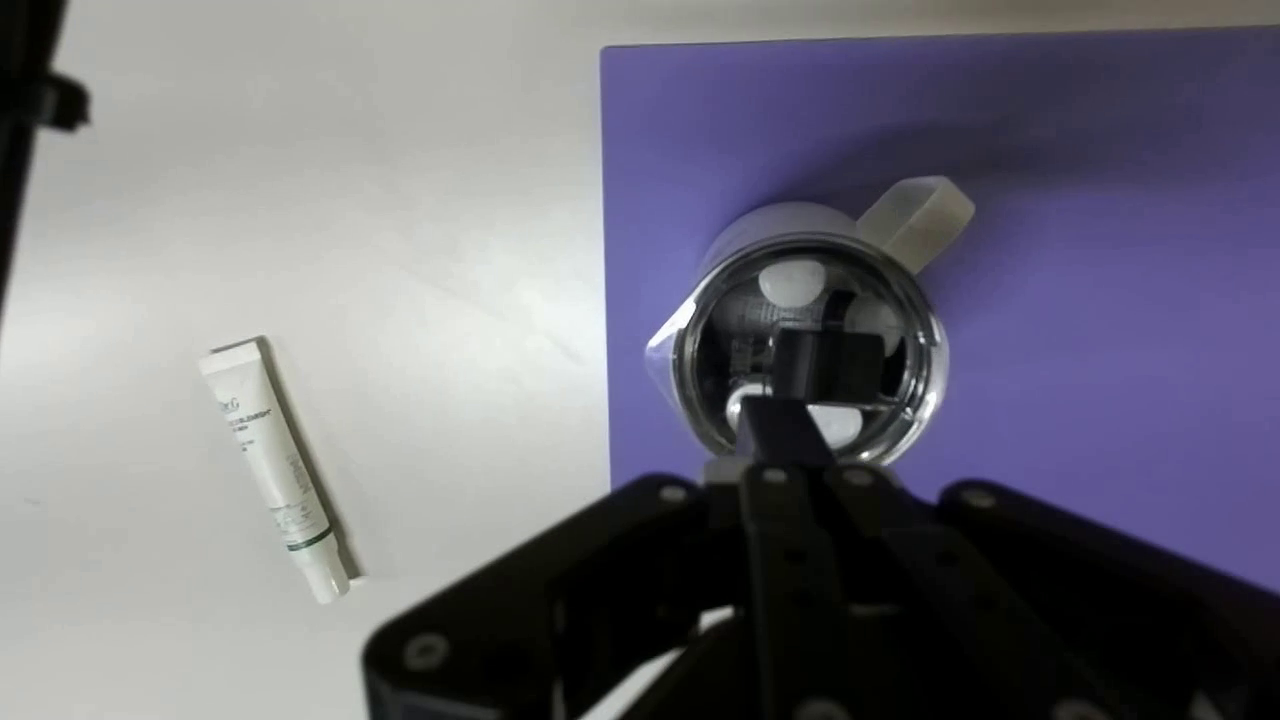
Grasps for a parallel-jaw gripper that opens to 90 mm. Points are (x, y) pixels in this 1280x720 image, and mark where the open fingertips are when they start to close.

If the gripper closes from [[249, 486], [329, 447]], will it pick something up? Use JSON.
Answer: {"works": true}

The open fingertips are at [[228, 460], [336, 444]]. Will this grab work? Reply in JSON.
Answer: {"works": true}

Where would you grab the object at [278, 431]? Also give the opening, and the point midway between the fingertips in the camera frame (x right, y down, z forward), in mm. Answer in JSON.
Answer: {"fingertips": [[249, 492], [338, 461]], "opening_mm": 59, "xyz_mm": [-184, 60, 385]}

